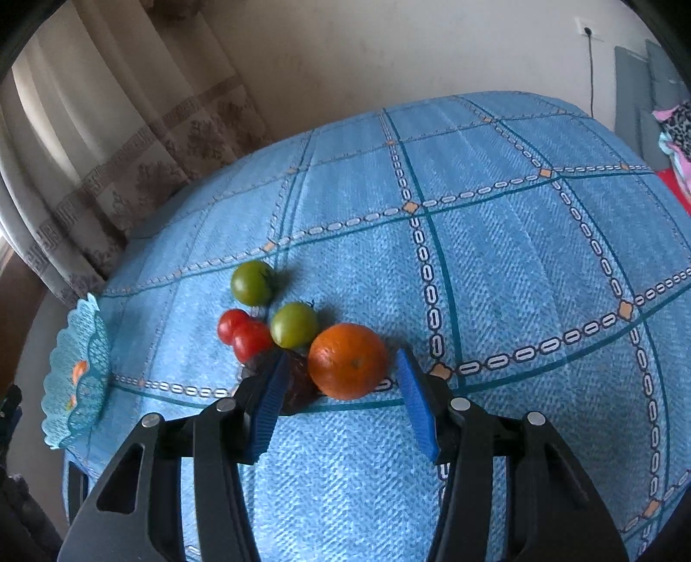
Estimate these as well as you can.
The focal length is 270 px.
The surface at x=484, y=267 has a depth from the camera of 0.147 meters.
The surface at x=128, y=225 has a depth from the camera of 0.390 meters.
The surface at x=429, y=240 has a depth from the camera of 0.175 meters.
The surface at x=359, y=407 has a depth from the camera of 0.128 meters.
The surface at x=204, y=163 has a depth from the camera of 0.629 meters.
